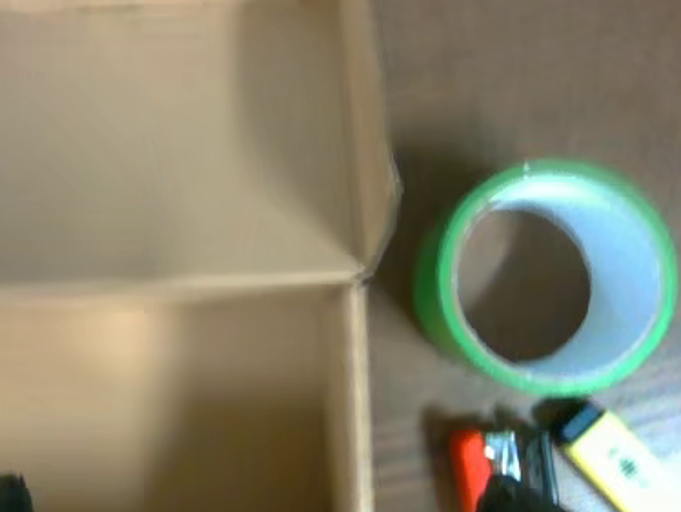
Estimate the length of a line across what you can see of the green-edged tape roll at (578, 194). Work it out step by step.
Real span ≈ 9.1 cm
Edges: (448, 217), (662, 335)
Span in pixels = sqrt((662 - 448)^2 + (335 - 217)^2) = 244 px
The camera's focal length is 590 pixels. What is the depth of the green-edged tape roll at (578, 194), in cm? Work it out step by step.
Depth = focal length * real span / span in pixels = 590 * 9.1 / 244 = 22.0 cm
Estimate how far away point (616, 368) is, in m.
0.221
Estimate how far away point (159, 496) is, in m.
0.280
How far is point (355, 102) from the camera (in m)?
0.205
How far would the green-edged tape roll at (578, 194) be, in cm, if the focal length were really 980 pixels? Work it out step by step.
Depth = focal length * real span / span in pixels = 980 * 9.1 / 244 = 36.5 cm
